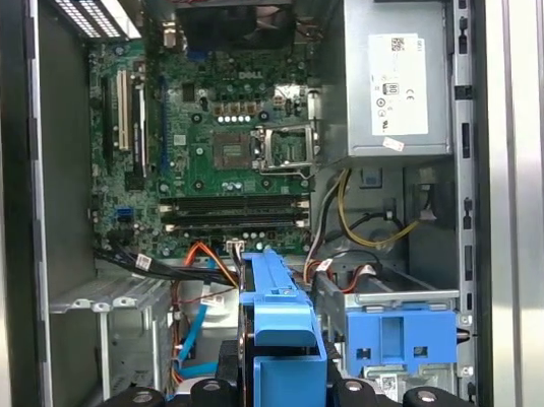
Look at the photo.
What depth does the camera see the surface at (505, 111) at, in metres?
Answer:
0.484 metres, roughly.
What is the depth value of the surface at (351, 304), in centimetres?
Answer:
Looks like 31.1 centimetres.
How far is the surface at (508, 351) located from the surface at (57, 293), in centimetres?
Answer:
They're about 49.8 centimetres apart.
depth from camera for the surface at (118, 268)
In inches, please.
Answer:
About 17.7 inches.
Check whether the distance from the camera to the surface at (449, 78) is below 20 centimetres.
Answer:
Nope
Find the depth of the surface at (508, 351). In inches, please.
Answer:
Roughly 19.3 inches from the viewpoint.
